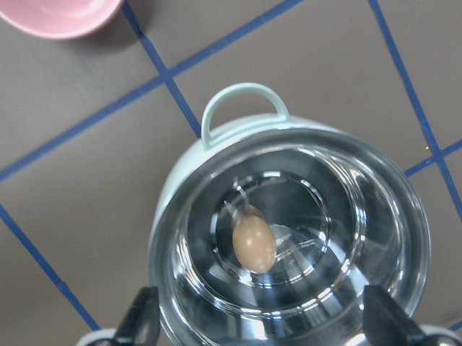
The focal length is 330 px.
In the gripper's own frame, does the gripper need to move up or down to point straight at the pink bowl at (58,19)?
up

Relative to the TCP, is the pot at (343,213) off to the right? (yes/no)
yes

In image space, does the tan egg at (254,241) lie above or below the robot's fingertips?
above

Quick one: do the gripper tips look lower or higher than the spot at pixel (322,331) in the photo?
higher

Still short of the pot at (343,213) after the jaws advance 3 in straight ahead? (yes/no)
yes

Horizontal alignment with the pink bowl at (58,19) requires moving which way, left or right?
left

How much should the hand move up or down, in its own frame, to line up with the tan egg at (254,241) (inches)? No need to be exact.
down 1 in

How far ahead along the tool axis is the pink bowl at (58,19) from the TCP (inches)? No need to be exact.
~7 in

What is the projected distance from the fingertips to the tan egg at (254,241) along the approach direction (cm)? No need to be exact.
~16 cm

